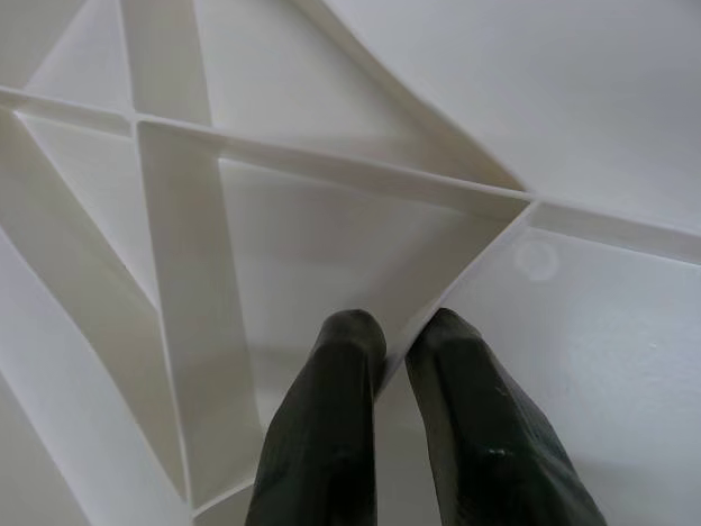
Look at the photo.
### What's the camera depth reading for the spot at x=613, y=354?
About 0.102 m.

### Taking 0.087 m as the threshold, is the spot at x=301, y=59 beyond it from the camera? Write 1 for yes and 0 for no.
1

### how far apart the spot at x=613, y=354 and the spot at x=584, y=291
About 0.015 m.

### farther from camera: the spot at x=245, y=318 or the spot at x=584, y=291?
The spot at x=245, y=318.

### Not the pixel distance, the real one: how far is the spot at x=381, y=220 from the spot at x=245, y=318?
About 0.045 m.

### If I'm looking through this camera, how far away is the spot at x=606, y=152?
About 0.102 m.

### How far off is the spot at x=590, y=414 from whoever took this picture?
About 0.100 m.

